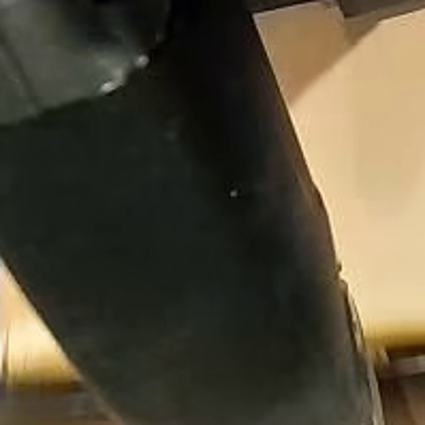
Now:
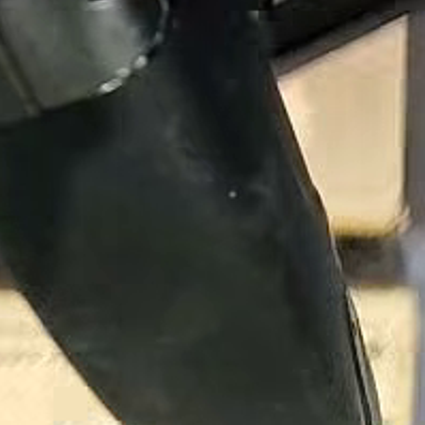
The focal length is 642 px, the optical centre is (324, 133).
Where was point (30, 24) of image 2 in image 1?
on the gripper
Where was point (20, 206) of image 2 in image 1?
on the gripper
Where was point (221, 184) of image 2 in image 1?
on the gripper
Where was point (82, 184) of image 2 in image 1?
on the gripper
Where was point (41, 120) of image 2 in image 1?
on the gripper
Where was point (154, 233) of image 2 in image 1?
on the gripper
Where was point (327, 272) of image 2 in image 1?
on the gripper
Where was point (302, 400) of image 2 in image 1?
on the gripper
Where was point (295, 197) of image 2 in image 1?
on the gripper
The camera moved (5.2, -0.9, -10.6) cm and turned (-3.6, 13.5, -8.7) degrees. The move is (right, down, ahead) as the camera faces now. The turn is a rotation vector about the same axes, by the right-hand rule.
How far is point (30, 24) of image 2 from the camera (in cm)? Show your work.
In image 1: it moves with the camera, so can't triangulate
Depth by eye ≈ 5.0 cm
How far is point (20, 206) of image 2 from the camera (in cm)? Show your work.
In image 1: it moves with the camera, so can't triangulate
Depth by eye ≈ 5.7 cm
